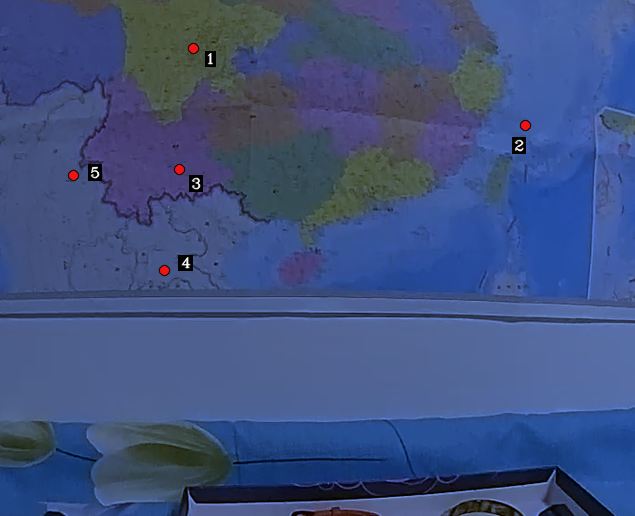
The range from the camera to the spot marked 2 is 47.3 centimeters.
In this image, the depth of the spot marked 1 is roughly 43.4 centimeters.
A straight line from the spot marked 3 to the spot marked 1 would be 10.3 centimeters long.
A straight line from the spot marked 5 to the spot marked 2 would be 38.9 centimeters long.
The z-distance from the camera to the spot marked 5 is 43.1 centimeters.
